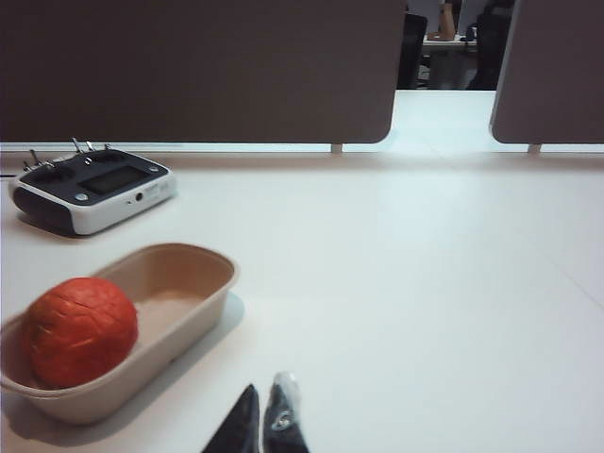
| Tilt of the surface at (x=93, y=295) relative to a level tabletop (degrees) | 28 degrees |
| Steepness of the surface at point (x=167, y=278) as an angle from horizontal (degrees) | 69 degrees |
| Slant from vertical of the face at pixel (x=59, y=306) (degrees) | 67 degrees |
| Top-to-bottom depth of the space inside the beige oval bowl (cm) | 5 cm |
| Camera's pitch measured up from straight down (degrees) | 63 degrees |
